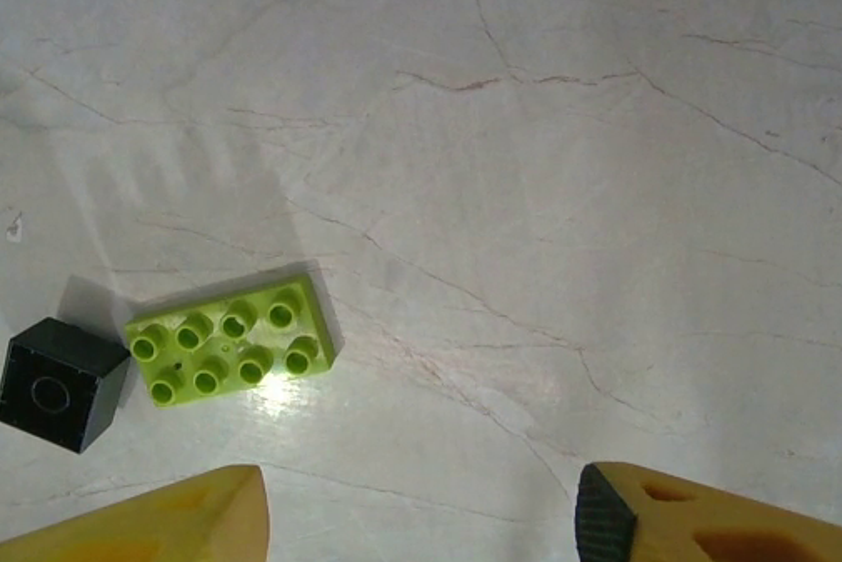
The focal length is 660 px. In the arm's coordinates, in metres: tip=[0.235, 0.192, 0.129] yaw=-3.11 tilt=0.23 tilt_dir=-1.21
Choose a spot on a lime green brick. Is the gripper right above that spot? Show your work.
Lime green brick: pixel (232, 336)
Spot straight below the gripper: (448, 275)
Offset right in the image: about -0.068 m
Offset up in the image: about -0.018 m
Image right, in the arm's axes = (cos(yaw), sin(yaw)) = (cos(-3.11), sin(-3.11)) = (-1.000, -0.032)
Image up, in the arm's axes = (-sin(yaw), cos(yaw)) = (0.032, -1.000)
Move = offset right * image right + offset up * image up = -0.068 * (-1.000, -0.032) + (-0.018) * (0.032, -1.000) = (0.067, 0.020) m
Goal = tip + move = (0.235, 0.192) + (0.067, 0.020) = (0.302, 0.212) m
Distance to move = sqrt(0.067^2 + 0.020^2) = 0.070 m
Lined up (within 0.02 m)? 0.070 >= 0.02, so no
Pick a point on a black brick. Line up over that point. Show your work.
Black brick: pixel (54, 384)
Spot straight below the gripper: (448, 275)
Offset right in the image: about -0.126 m
Offset up in the image: about -0.033 m
Image right, in the arm's axes = (cos(yaw), sin(yaw)) = (cos(-3.11), sin(-3.11)) = (-1.000, -0.032)
Image up, in the arm's axes = (-sin(yaw), cos(yaw)) = (0.032, -1.000)
Move = offset right * image right + offset up * image up = -0.126 * (-1.000, -0.032) + (-0.033) * (0.032, -1.000) = (0.125, 0.037) m
Goal = tip + move = (0.235, 0.192) + (0.125, 0.037) = (0.360, 0.229) m
Distance to move = sqrt(0.125^2 + 0.037^2) = 0.130 m
Lined up before moving (within 0.02 m)? 0.130 >= 0.02, so no
